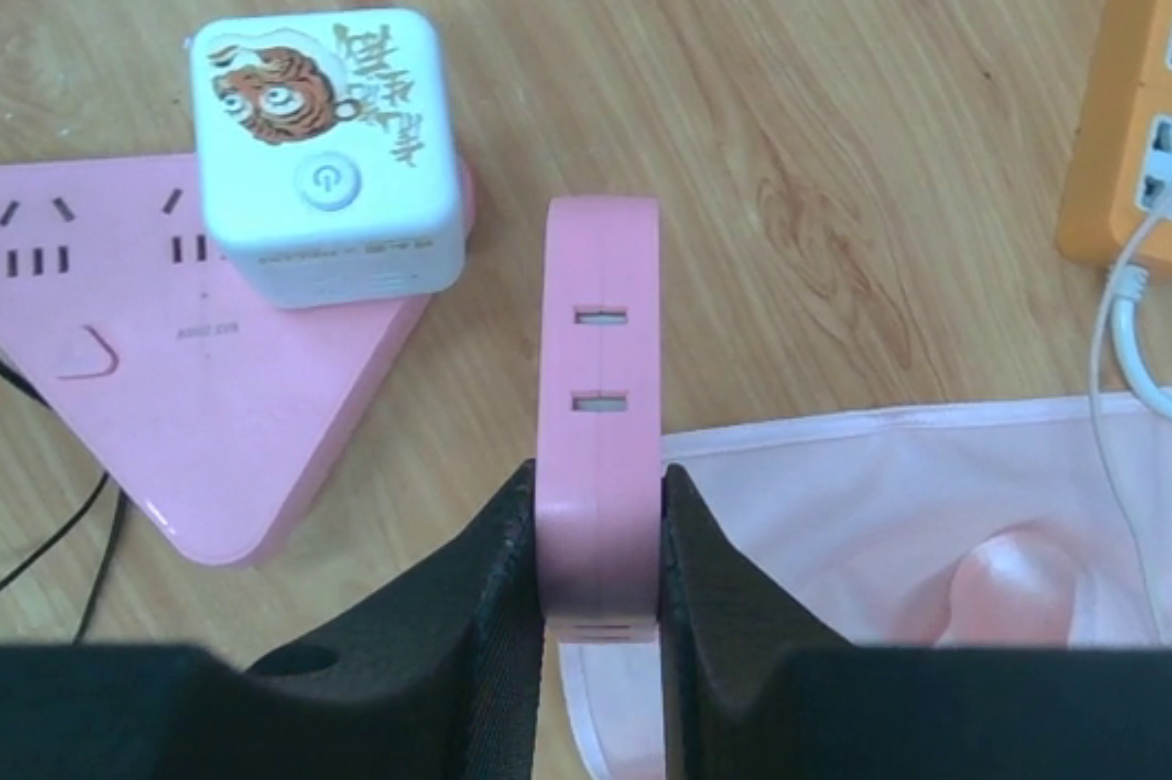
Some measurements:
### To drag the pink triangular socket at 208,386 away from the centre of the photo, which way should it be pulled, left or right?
Left

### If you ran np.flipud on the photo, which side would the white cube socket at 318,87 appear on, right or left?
Left

